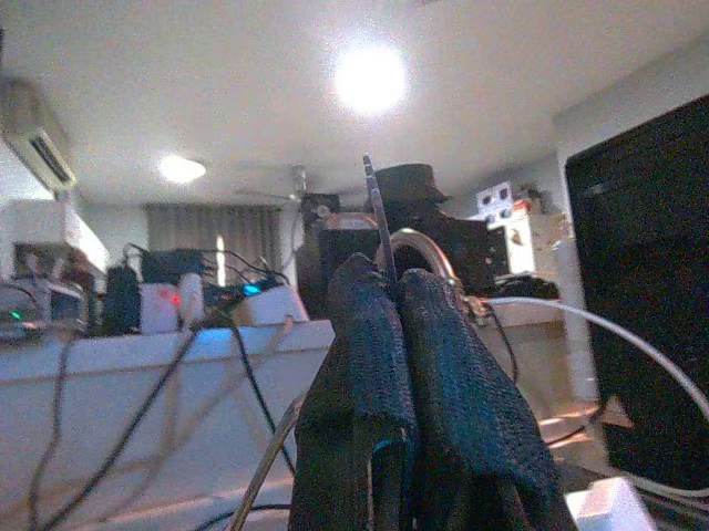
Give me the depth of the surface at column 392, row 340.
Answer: Roughly 6.9 cm from the viewpoint.
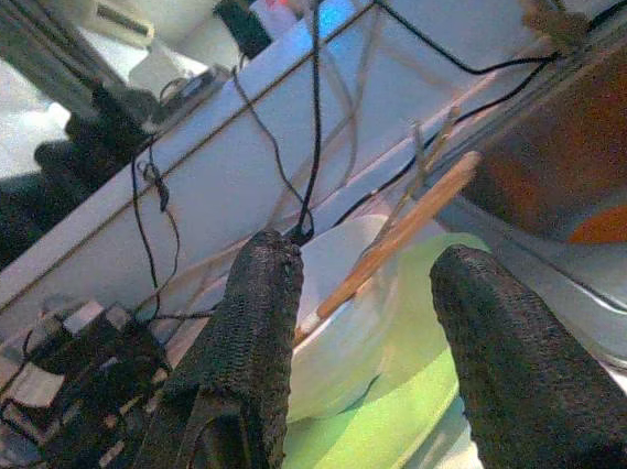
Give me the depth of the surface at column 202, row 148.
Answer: Roughly 59.3 cm from the viewpoint.
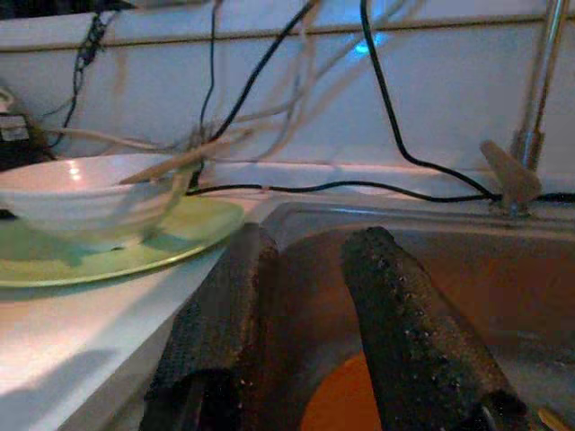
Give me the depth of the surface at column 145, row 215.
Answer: Roughly 28.9 cm from the viewpoint.
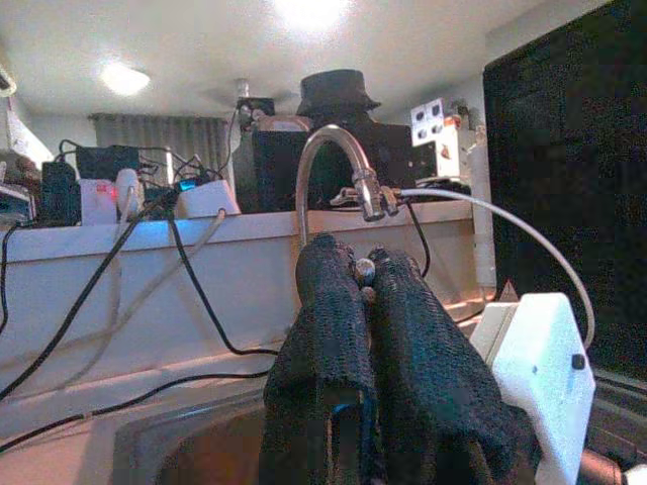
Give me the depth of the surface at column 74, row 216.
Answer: Roughly 53.9 cm from the viewpoint.
